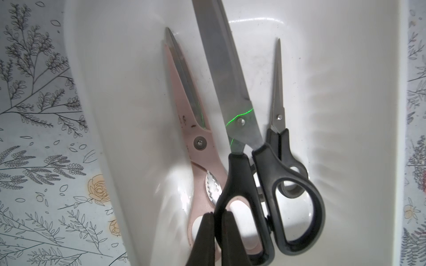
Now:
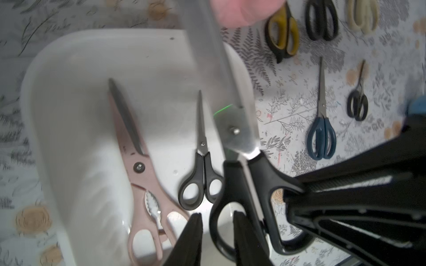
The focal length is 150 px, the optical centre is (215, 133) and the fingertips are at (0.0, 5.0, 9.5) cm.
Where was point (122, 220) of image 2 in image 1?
[182, 201]
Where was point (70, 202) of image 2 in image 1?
[129, 179]
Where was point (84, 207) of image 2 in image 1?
[145, 186]
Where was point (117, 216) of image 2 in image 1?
[178, 195]
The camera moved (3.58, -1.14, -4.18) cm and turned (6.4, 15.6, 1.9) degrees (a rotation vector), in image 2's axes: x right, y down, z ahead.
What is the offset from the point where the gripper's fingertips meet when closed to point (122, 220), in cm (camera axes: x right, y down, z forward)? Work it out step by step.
Same point in image 1: (182, 201)
Lens distortion: small, but non-square pixels can throw off triangulation
Estimated depth ≈ 16.5 cm
Right of the camera ≈ -10.3 cm
Down from the camera ≈ 9.0 cm
Offset = (right, down, depth) − fingertips = (-10.3, 9.0, 16.5) − (0.0, 5.0, 9.5) = (-10.3, 4.0, 7.0) cm
If I closed now, would that point be between the fingertips? no
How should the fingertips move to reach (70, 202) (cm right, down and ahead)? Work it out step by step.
Same point in image 1: (129, 179)
Lens distortion: small, but non-square pixels can throw off triangulation
Estimated depth ≈ 10.5 cm
Right of the camera ≈ -10.2 cm
Down from the camera ≈ 4.5 cm
Offset = (right, down, depth) − fingertips = (-10.2, 4.5, 10.5) − (0.0, 5.0, 9.5) = (-10.2, -0.5, 1.0) cm
If I closed now, would that point be between the fingertips? no
